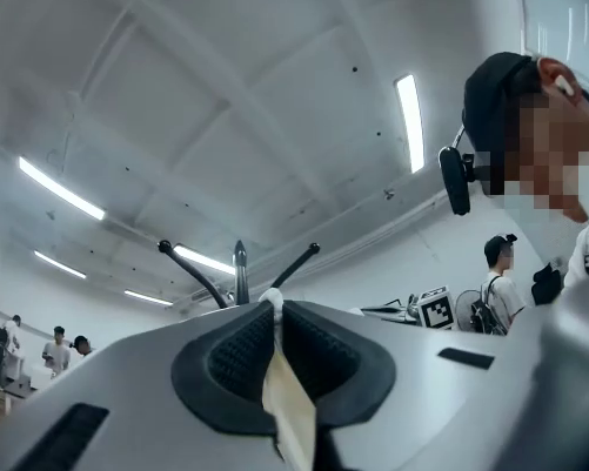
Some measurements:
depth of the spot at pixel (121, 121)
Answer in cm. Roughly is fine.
Roughly 133 cm

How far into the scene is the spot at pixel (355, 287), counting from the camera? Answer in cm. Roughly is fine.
Roughly 311 cm

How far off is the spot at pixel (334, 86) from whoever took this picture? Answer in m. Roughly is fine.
Roughly 1.81 m

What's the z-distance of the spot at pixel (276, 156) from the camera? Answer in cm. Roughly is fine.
Roughly 244 cm

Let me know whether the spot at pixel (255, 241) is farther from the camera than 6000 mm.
No

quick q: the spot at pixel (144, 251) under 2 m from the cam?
No

